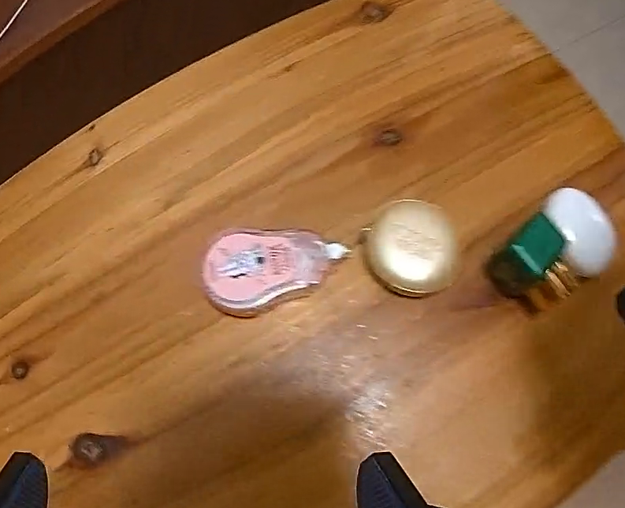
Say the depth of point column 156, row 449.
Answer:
23.4cm
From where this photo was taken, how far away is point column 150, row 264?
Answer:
26.8cm
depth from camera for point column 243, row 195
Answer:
28.2cm
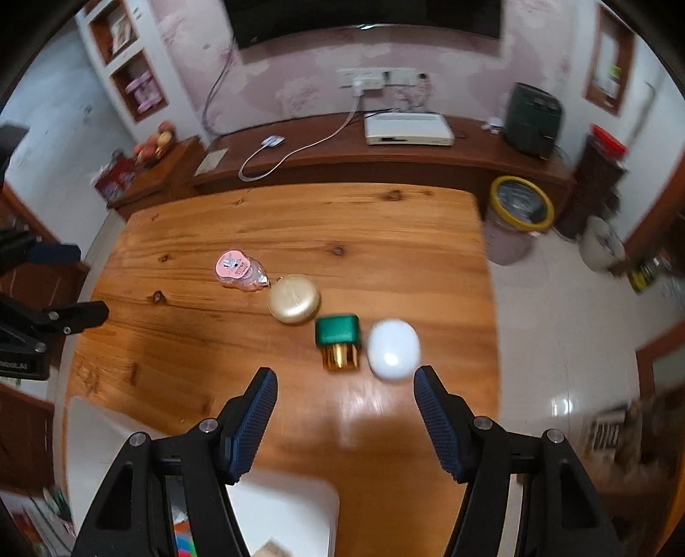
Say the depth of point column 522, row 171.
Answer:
75.3cm
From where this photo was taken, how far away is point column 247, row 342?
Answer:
25.6cm
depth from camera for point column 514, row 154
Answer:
78.2cm
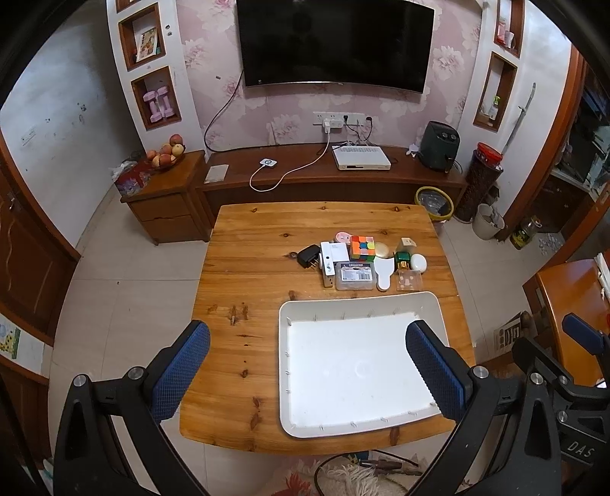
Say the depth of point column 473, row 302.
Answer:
114.7cm
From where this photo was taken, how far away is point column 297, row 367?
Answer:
41.7cm
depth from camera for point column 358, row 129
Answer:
135.9cm
